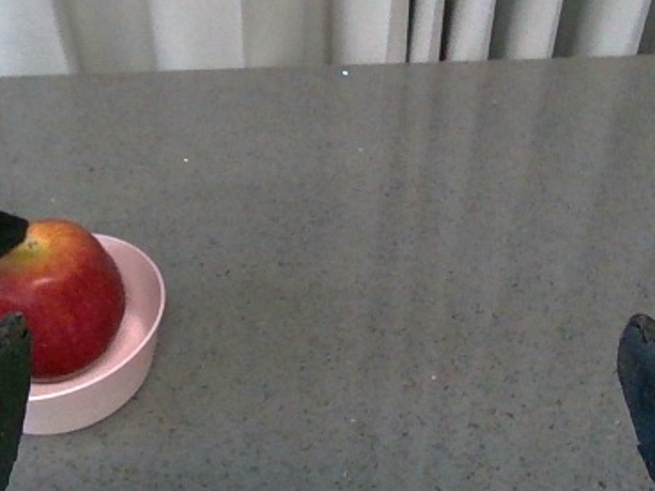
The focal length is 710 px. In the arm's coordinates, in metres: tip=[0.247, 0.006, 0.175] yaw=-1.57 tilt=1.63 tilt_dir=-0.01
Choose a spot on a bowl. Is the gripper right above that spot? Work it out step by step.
Bowl: pixel (65, 406)
Going straight down, the gripper lands: below the image
Gap right in the image ≈ -0.114 m
Gap up in the image ≈ 0.185 m
Image right, in the arm's axes = (cos(yaw), sin(yaw)) = (cos(-1.57), sin(-1.57)) = (0.001, -1.000)
Image up, in the arm's axes = (-sin(yaw), cos(yaw)) = (1.000, 0.001)
Move = gap right × image right + gap up × image up = -0.114 × (0.001, -1.000) + 0.185 × (1.000, 0.001) = (0.185, 0.114) m
New position = tip + move = (0.247, 0.006) + (0.185, 0.114) = (0.432, 0.120) m
Length of the move = √(0.185² + 0.114²) = 0.217 m
Lined up (within 0.02 m)? 0.217 ≥ 0.02, so no
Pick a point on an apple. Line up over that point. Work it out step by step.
Apple: pixel (61, 281)
Going straight down, the gripper lands: below the image
Gap right in the image ≈ -0.115 m
Gap up in the image ≈ 0.216 m
Image right, in the arm's axes = (cos(yaw), sin(yaw)) = (cos(-1.57), sin(-1.57)) = (0.001, -1.000)
Image up, in the arm's axes = (-sin(yaw), cos(yaw)) = (1.000, 0.001)
Move = gap right × image right + gap up × image up = -0.115 × (0.001, -1.000) + 0.216 × (1.000, 0.001) = (0.216, 0.115) m
New position = tip + move = (0.247, 0.006) + (0.216, 0.115) = (0.463, 0.121) m
Length of the move = √(0.216² + 0.115²) = 0.245 m
Lined up to begin with (within 0.02 m)? 0.245 ≥ 0.02, so no
